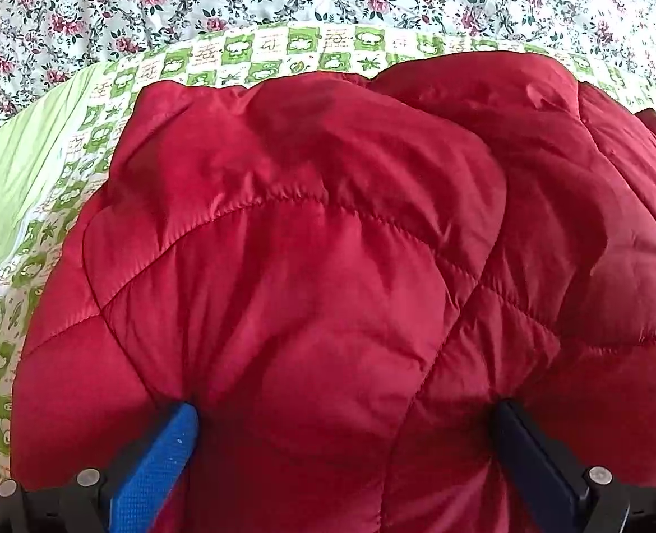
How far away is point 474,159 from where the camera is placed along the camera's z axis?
12.3 centimetres

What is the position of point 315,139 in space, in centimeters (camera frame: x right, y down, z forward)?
(-0.5, -5.2, 13.5)

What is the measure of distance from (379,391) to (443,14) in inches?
19.20

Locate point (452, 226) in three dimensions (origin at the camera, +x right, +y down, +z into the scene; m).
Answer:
(0.040, -0.014, 0.107)

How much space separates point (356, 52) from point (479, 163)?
32.3 centimetres

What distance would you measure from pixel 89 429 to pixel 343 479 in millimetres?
92

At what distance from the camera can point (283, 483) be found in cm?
8.8

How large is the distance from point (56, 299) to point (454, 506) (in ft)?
0.563

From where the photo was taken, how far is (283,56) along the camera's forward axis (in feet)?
1.187

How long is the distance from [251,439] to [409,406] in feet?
0.167

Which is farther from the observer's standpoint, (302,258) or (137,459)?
(302,258)

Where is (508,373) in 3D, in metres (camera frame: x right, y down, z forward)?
(0.058, 0.034, 0.097)

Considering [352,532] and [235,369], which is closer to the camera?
[352,532]

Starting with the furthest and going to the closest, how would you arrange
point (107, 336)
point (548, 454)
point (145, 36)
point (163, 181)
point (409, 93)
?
point (145, 36) > point (409, 93) > point (163, 181) > point (107, 336) > point (548, 454)

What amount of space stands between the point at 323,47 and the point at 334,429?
41.6 centimetres

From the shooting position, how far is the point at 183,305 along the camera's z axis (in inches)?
4.43

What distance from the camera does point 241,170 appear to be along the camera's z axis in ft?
0.429

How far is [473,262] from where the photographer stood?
0.341 ft

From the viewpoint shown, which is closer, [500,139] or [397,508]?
[397,508]

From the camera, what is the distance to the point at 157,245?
120 millimetres

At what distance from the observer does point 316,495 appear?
0.085 metres

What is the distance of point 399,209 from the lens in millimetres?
113

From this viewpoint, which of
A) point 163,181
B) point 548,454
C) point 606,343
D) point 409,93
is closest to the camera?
point 548,454
